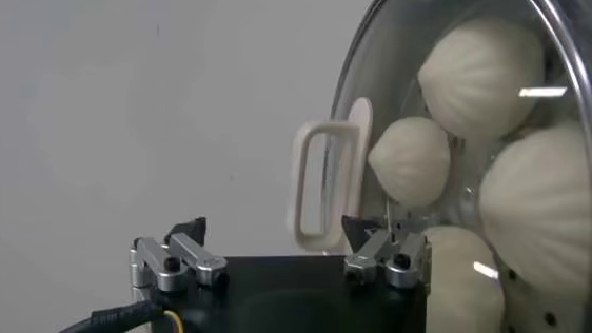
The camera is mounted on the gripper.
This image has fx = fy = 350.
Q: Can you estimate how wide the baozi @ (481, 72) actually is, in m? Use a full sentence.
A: To fit around the baozi @ (481, 72), the fingers should spread 0.067 metres.
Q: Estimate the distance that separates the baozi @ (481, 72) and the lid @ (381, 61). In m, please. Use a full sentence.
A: Taking depth into account, the baozi @ (481, 72) and the lid @ (381, 61) are 0.105 metres apart.
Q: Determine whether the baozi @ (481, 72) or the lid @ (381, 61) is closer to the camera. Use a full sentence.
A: From the camera's viewpoint, the closer of the baozi @ (481, 72) and the lid @ (381, 61) is the baozi.
